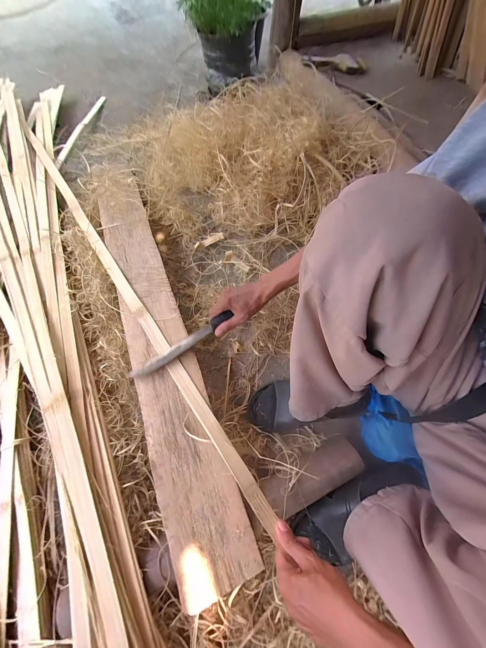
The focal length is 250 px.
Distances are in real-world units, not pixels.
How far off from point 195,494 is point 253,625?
238 millimetres

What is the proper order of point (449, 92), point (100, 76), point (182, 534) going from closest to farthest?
1. point (182, 534)
2. point (449, 92)
3. point (100, 76)

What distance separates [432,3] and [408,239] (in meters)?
1.263

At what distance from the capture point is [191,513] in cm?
39.4

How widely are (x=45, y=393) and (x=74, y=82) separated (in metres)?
1.497

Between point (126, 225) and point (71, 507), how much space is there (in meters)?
0.630

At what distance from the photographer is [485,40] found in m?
0.728

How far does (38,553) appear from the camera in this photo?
0.434 metres

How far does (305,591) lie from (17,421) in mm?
593

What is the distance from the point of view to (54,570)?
43.1 centimetres

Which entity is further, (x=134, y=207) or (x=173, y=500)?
(x=134, y=207)

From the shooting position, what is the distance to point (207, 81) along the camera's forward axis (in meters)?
1.092

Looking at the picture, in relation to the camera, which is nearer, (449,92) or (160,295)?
(160,295)

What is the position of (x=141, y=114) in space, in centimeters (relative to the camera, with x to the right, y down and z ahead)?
(-44.7, -91.8, 109.4)

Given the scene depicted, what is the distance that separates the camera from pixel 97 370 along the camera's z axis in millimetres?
561

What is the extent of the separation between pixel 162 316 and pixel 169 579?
0.462 metres

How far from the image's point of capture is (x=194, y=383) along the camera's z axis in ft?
1.617

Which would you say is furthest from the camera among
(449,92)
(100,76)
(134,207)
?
(100,76)

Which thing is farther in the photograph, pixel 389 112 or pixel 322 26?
pixel 322 26

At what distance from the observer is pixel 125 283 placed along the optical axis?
0.596 m

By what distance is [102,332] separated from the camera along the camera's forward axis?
60.3 centimetres

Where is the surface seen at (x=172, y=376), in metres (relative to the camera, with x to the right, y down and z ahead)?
(-0.138, 0.105, 0.493)

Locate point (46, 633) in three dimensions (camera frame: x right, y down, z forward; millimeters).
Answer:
(-305, 482, 388)
